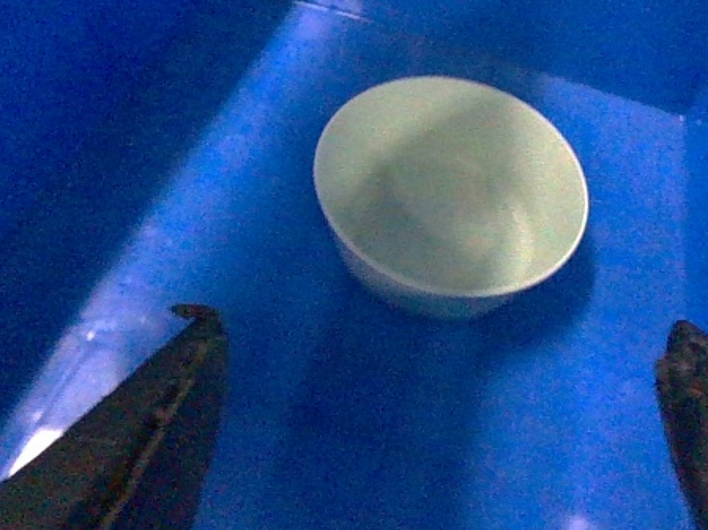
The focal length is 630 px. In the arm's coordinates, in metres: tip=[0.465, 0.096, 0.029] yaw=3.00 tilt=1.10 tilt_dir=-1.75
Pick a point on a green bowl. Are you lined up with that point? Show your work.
Green bowl: at (451, 194)
Going straight down, the gripper lands at: (381, 482)
Offset right in the image: about 0.033 m
Offset up in the image: about 0.137 m
Image right, in the arm's axes = (cos(yaw), sin(yaw)) = (cos(3.00), sin(3.00)) = (-0.990, 0.141)
Image up, in the arm's axes = (-sin(yaw), cos(yaw)) = (-0.141, -0.990)
Move = offset right * image right + offset up * image up = 0.033 * (-0.990, 0.141) + 0.137 * (-0.141, -0.990) = (-0.052, -0.131) m
Target = tip + move = (0.465, 0.096) + (-0.052, -0.131) = (0.413, -0.035) m
Distance to move = sqrt((-0.052)^2 + (-0.131)^2) = 0.141 m
Lined up (within 0.02 m)? 0.141 >= 0.02, so no
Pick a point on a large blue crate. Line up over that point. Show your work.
Large blue crate: at (59, 38)
Going straight down, the gripper lands at: (381, 482)
Offset right in the image: about -0.147 m
Offset up in the image: about 0.166 m
Image right, in the arm's axes = (cos(yaw), sin(yaw)) = (cos(3.00), sin(3.00)) = (-0.990, 0.141)
Image up, in the arm's axes = (-sin(yaw), cos(yaw)) = (-0.141, -0.990)
Move = offset right * image right + offset up * image up = -0.147 * (-0.990, 0.141) + 0.166 * (-0.141, -0.990) = (0.122, -0.185) m
Target = tip + move = (0.465, 0.096) + (0.122, -0.185) = (0.587, -0.089) m
Distance to move = sqrt(0.122^2 + (-0.185)^2) = 0.222 m
Lined up to begin with (within 0.02 m)? 0.222 >= 0.02, so no
